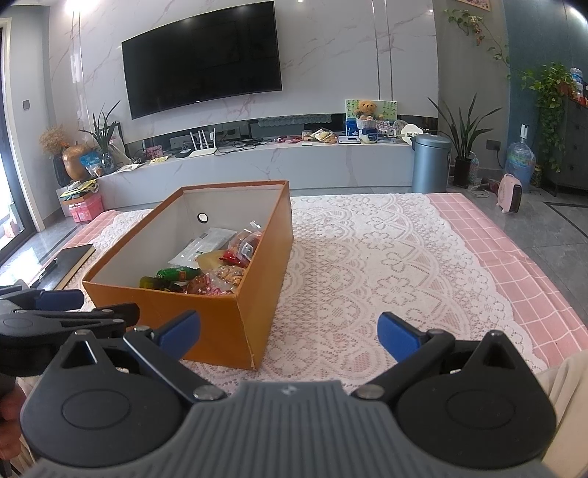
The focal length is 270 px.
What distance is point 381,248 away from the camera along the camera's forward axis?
48.0 centimetres

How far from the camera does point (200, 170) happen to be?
1.839 meters

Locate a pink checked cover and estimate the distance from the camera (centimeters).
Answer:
[522, 257], 40.2 centimeters

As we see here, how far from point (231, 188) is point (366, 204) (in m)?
0.330

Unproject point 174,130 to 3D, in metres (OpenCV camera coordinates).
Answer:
(-0.916, -0.934, 1.920)

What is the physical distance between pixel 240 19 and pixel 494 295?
2018mm

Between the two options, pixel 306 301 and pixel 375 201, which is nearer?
pixel 306 301

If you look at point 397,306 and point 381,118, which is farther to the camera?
point 381,118

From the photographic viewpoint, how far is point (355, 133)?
1848 millimetres

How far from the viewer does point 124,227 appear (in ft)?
2.144

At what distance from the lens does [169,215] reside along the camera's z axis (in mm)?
462

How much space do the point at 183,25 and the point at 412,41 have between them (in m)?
1.655

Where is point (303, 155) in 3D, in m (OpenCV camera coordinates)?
(0.085, -0.613, 1.762)

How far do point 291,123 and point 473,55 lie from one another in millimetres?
1664

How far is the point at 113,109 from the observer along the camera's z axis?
176.2 cm

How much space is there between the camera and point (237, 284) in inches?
13.94

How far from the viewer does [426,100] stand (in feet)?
5.567
